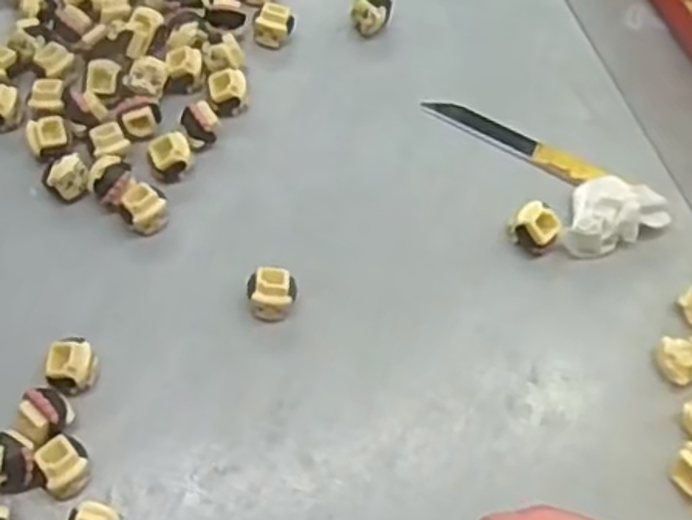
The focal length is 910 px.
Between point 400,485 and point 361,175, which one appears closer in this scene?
point 400,485

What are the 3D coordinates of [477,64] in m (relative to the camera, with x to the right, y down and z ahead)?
(0.053, -0.080, 0.371)

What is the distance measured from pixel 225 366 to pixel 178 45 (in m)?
0.125

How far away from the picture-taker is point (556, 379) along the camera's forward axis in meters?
0.320

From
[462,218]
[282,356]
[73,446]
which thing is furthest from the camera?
[462,218]

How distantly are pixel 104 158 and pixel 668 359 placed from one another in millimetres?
201

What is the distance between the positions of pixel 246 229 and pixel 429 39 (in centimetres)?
11.7

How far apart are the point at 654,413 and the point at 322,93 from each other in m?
0.160

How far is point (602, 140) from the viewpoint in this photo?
0.362m

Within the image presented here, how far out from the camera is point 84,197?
319 mm

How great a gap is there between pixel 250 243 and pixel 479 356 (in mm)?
86

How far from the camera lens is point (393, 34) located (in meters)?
0.370

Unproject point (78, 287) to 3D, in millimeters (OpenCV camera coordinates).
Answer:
(-93, 10, 309)

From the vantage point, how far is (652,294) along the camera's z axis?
338 millimetres

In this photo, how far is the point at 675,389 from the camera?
0.323 m

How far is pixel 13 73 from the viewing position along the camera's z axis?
328 mm

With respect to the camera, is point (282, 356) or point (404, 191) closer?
point (282, 356)

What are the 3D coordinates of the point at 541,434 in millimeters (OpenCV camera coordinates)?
(61, 55, 313)

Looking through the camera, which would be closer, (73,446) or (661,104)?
(73,446)

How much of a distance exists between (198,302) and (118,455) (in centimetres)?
5.6

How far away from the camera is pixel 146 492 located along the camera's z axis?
0.284 meters

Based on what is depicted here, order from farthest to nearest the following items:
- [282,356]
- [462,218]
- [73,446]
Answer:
[462,218] > [282,356] > [73,446]

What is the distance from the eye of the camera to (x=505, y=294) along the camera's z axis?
329 mm
